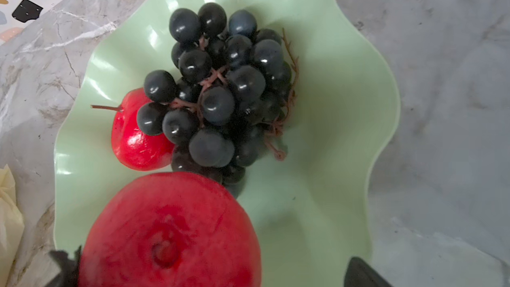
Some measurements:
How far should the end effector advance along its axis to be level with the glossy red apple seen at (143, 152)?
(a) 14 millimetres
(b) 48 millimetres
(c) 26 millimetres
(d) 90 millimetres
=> (d)
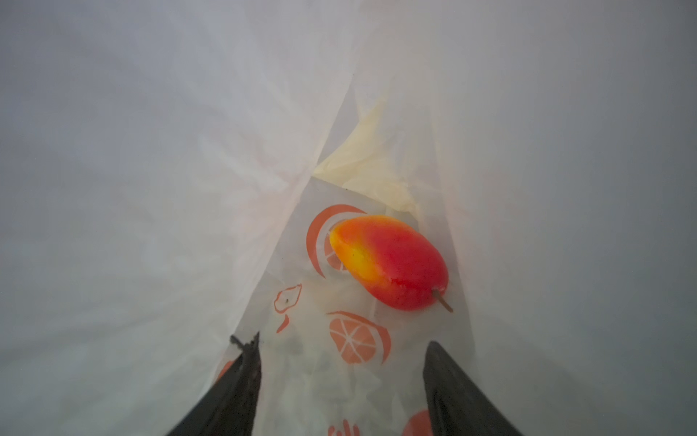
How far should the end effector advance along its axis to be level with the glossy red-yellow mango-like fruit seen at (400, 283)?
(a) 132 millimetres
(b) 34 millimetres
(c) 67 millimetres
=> (c)
